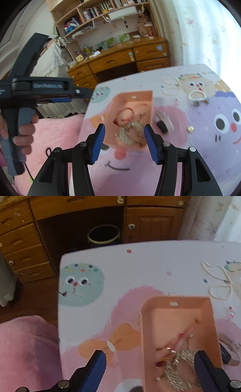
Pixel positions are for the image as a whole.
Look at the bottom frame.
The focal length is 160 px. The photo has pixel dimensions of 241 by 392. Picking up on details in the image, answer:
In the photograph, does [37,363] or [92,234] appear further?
[92,234]

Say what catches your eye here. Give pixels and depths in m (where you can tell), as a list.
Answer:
- pearl necklace [220, 287]
- pink blanket [0, 366]
- wooden dresser [93, 202]: 0.707 m
- peach tray [203, 311]: 0.277 m
- silver chain [180, 374]
- dark clasp [225, 354]: 0.236 m

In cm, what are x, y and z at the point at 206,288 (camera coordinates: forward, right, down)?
(32.7, 19.5, -1.6)

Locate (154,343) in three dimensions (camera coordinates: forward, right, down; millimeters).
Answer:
(265, 58, 86)

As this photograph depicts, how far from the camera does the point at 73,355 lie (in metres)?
0.263

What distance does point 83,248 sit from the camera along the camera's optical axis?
125.7 centimetres

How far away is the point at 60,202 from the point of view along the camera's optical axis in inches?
26.45

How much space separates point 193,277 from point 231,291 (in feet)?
0.350

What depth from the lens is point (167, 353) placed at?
253mm

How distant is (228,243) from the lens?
1.395 ft

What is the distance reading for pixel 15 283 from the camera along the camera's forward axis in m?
1.127

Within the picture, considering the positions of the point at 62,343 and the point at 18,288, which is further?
the point at 18,288

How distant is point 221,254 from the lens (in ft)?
1.282

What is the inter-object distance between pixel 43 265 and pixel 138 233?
67.2cm

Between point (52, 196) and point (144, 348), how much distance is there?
79.6cm

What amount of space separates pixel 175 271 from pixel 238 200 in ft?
1.348

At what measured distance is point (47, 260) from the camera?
0.988 meters

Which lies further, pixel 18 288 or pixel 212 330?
pixel 18 288
